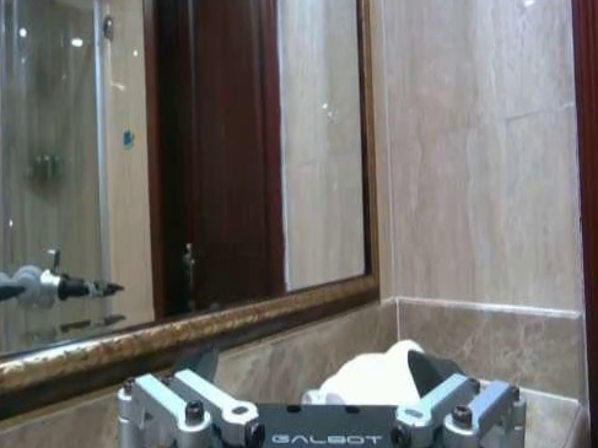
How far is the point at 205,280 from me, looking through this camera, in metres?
1.618 m
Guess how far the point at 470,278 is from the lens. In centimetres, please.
86.1 cm
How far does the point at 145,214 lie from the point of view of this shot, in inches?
69.5 in
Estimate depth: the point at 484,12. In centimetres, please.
86.2 cm
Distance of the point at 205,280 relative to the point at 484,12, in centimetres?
120.3 cm
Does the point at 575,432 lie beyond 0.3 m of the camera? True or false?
True
